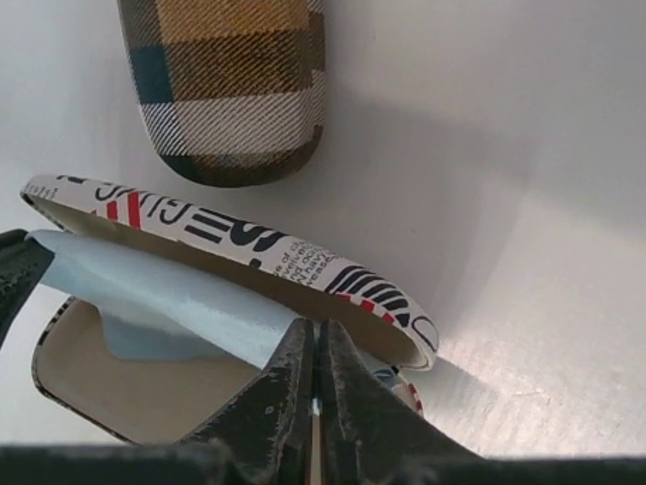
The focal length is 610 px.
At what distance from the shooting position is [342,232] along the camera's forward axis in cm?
20.5

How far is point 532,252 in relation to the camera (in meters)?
0.173

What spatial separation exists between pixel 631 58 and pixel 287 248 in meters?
0.097

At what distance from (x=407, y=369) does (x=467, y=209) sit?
0.060 metres

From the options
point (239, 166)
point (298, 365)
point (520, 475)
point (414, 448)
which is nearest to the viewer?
point (520, 475)

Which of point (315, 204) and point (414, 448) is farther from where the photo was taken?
point (315, 204)

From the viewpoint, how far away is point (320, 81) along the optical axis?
0.182 metres

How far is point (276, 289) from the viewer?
166mm

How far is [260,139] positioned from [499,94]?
0.068 meters

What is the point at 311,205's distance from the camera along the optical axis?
0.209 metres

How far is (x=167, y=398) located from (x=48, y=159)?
0.435 feet

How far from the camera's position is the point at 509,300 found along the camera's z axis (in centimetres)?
18.0

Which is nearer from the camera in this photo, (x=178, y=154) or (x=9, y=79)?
(x=178, y=154)

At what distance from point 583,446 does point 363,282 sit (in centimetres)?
8.9

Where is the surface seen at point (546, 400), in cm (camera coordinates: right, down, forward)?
(6.7, 4.8, 18.1)

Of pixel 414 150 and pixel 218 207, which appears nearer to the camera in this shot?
pixel 414 150

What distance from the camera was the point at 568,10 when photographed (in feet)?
0.504

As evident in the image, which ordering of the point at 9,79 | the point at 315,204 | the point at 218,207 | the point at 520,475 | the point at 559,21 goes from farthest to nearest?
1. the point at 9,79
2. the point at 218,207
3. the point at 315,204
4. the point at 559,21
5. the point at 520,475

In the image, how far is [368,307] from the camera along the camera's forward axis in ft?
0.489

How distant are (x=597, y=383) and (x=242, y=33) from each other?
140 mm

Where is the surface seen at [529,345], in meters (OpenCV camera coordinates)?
(0.061, 0.031, 0.180)

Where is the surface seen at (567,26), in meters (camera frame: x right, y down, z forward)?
(0.062, -0.055, 0.155)

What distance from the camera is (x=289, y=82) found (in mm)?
171
